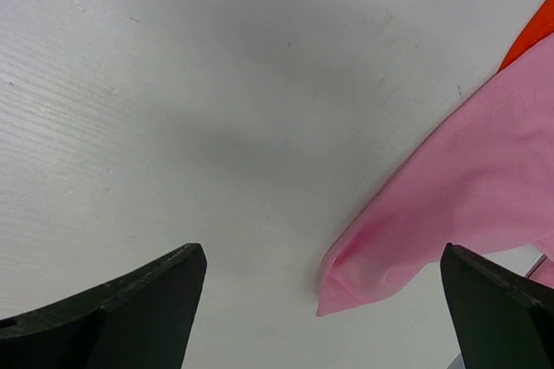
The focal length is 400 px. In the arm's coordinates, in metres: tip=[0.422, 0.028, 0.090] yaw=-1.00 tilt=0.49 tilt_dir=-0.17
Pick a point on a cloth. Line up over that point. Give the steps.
Cloth: at (511, 174)
Spot straight below the gripper: (268, 165)
Gap right in the image ≈ 0.148 m
Gap up in the image ≈ -0.019 m
Image right, in the arm's axes = (cos(yaw), sin(yaw)) = (cos(-1.00), sin(-1.00)) = (0.540, -0.841)
Image up, in the arm's axes = (-sin(yaw), cos(yaw)) = (0.841, 0.540)
Move = gap right × image right + gap up × image up = 0.148 × (0.540, -0.841) + (-0.019) × (0.841, 0.540) = (0.064, -0.135) m
New position = tip + move = (0.422, 0.028) + (0.064, -0.135) = (0.486, -0.107) m
Distance to move = √(0.064² + (-0.135)²) = 0.149 m
Lined up already (within 0.02 m)? 0.149 ≥ 0.02, so no
